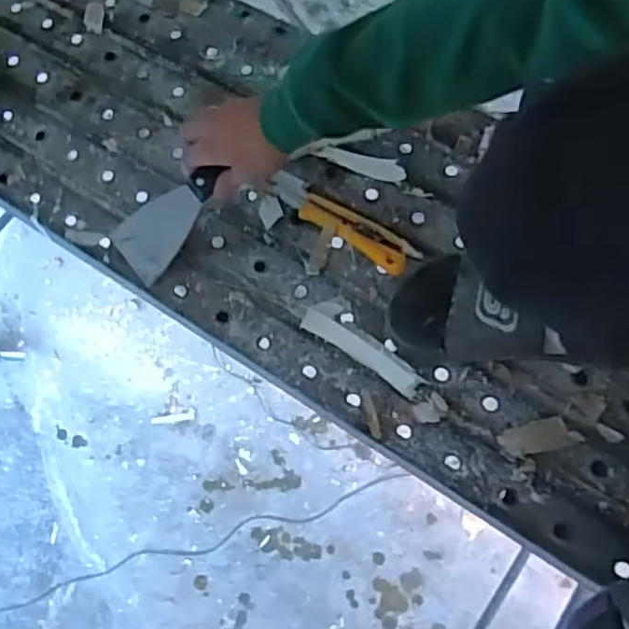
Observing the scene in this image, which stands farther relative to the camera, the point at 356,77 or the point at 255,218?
the point at 255,218

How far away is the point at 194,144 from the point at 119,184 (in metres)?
0.143

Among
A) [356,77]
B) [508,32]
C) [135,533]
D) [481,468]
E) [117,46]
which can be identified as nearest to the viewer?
[508,32]

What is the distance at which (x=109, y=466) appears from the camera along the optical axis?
91.03 inches

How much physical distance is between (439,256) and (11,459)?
82.87 inches

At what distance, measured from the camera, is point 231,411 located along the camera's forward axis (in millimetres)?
2458

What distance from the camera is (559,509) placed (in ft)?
2.019

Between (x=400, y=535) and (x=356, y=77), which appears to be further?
(x=400, y=535)

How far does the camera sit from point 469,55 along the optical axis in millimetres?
435

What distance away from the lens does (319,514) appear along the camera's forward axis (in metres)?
2.342

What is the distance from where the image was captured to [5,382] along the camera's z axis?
7.803 ft

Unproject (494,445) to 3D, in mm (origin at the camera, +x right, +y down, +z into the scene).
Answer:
(158, 122, 629)

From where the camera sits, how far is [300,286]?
2.182 feet

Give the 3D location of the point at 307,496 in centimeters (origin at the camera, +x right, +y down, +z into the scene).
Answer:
(-3.9, 67.1, 236.3)

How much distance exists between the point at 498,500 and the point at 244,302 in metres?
0.299

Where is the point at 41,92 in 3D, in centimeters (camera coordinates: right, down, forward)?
(-33.2, -27.0, 73.5)

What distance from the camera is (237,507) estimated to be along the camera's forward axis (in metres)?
2.313

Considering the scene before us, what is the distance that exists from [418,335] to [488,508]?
0.166 m

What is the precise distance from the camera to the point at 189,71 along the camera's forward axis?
0.753 metres

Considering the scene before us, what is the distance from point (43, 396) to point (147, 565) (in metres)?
0.772

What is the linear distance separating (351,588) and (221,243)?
189.3 centimetres

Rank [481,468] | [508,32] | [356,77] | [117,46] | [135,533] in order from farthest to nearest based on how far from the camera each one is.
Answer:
[135,533]
[117,46]
[481,468]
[356,77]
[508,32]

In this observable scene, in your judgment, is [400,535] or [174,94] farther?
[400,535]
